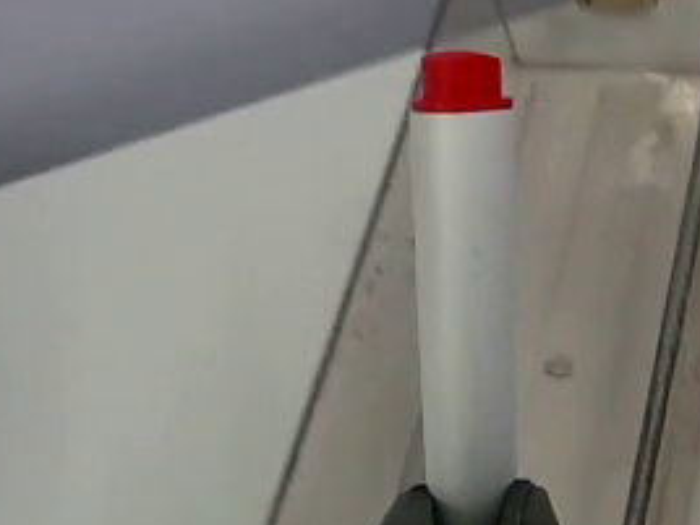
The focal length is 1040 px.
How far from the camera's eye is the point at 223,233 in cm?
35.6

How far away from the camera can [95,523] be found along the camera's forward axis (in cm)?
31.1

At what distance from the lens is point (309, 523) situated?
23.1 cm

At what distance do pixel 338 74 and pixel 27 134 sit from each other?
0.12m

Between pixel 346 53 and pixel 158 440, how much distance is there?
160mm

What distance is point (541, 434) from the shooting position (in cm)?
27.4

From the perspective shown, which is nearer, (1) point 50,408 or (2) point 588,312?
(2) point 588,312

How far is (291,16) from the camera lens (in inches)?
15.06

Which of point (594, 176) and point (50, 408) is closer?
point (594, 176)

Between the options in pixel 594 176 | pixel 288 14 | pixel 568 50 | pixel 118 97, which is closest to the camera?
pixel 594 176

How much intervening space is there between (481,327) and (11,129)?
0.33m

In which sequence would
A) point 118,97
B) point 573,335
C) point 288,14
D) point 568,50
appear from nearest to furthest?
point 573,335 → point 568,50 → point 288,14 → point 118,97

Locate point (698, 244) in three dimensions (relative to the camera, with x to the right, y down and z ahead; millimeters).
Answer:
(77, -4, 222)

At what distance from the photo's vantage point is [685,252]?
21.8 cm

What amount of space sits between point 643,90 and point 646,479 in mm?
168

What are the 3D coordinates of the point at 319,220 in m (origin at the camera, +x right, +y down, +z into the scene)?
(-0.009, -0.013, 0.346)

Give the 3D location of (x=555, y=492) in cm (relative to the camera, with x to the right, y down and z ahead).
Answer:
(5.4, 6.0, 26.3)

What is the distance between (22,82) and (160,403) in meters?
0.14

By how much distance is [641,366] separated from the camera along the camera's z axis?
0.27m

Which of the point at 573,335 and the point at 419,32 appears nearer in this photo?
the point at 573,335

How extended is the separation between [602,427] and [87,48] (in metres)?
0.23

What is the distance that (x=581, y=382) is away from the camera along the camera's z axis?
27.8cm

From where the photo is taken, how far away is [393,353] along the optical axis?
0.892 ft
